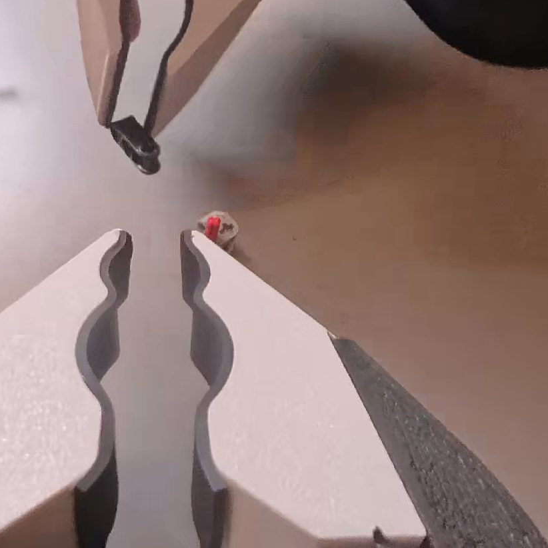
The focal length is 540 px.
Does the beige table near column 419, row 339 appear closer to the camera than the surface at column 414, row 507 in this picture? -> nope
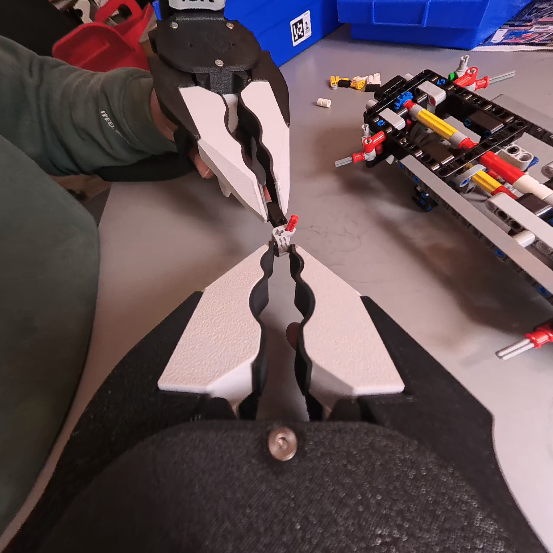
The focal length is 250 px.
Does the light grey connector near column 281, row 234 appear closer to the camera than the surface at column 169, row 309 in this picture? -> yep
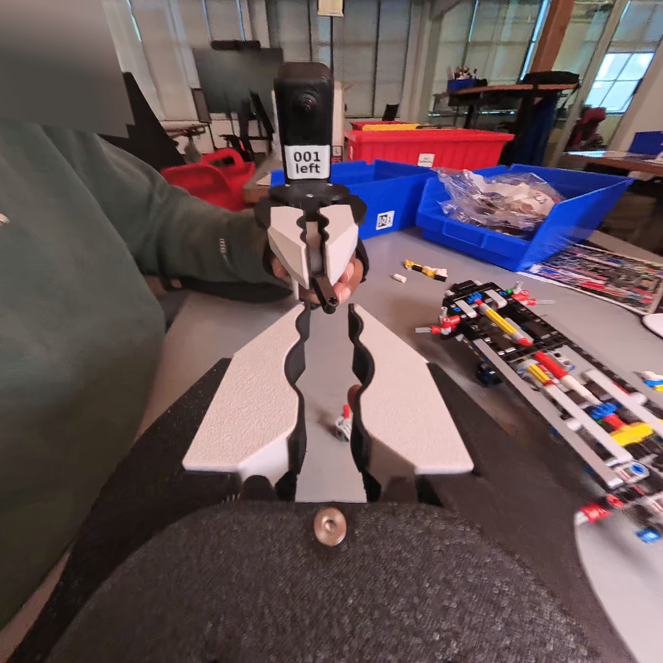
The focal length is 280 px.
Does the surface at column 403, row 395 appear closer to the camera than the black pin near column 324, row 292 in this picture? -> yep
